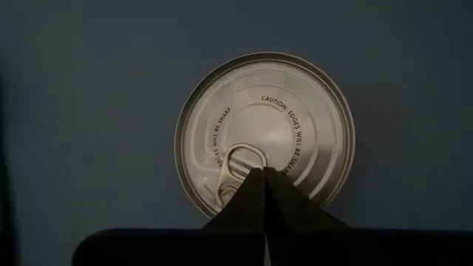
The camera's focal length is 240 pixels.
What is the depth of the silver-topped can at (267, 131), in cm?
11.1
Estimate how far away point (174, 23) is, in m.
0.174
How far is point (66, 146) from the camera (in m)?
0.190
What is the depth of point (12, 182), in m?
0.204
